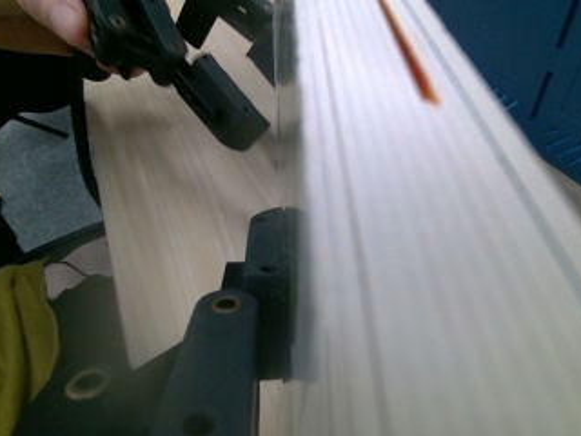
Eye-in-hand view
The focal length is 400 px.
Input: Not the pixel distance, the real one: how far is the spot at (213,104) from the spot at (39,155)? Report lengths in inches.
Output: Best guess: 68.1 inches.
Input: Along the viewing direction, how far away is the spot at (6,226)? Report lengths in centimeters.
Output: About 43.5 centimeters from the camera.
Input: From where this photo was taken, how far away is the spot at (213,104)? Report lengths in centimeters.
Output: It's about 16.3 centimeters away.
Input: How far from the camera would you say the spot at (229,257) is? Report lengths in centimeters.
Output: It's roughly 18.6 centimeters from the lens.
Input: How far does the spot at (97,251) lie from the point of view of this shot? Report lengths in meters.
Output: 0.307 meters from the camera.
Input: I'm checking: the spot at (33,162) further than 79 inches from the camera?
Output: nope
